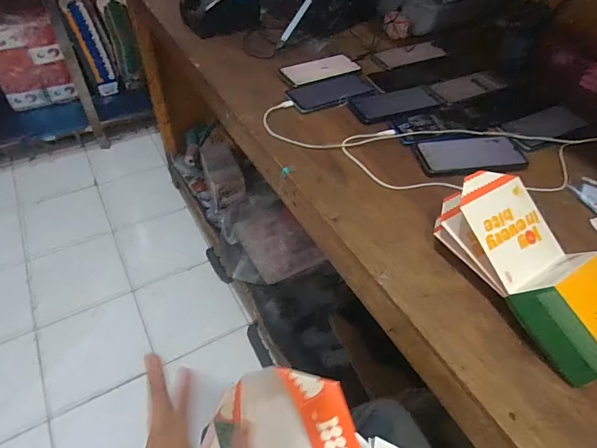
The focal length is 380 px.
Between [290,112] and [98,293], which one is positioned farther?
[98,293]

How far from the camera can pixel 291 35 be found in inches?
33.16

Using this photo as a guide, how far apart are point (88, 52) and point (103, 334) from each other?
1.214 meters

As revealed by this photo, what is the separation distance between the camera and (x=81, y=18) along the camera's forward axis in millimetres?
1591

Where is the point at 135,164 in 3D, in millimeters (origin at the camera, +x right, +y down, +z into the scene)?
(-774, -284, 1822)

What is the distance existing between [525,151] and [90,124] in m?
1.766

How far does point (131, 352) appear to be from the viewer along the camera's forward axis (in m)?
1.247

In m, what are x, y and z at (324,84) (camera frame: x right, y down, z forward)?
(0.050, -0.268, 0.737)

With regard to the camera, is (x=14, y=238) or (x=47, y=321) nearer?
(x=47, y=321)

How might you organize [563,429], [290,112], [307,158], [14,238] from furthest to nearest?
[14,238], [290,112], [307,158], [563,429]

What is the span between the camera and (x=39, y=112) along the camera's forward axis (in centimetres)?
179.4

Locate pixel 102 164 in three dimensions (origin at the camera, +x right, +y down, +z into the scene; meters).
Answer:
(-0.891, -0.269, 1.744)

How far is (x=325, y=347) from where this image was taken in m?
1.115

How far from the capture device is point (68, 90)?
173.4 centimetres

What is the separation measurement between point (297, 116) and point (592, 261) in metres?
0.472

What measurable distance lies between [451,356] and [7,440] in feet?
3.964

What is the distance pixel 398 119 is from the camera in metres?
0.670

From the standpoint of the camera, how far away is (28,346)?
4.030 feet

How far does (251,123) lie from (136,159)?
1.362 metres

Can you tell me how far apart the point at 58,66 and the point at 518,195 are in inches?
75.34

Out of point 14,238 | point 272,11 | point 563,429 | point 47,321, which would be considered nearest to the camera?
point 563,429

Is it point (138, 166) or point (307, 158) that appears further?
point (138, 166)

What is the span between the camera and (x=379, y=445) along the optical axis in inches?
18.17
